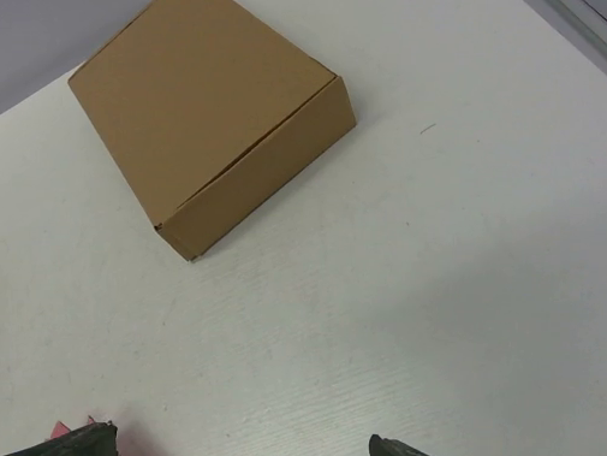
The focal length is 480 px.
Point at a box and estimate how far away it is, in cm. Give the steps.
Pixel: (209, 111)
Edge pixels: (123, 171), (283, 37)
Apparent span = sqrt((283 - 123)^2 + (171 - 37)^2) = 209 px
True span ≈ 15.0 cm
Depth = focal length * true span / apparent span = 480 * 15.0 / 209 = 34.4 cm
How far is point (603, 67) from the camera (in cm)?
28.8
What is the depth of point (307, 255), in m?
0.34
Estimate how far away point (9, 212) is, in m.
0.47
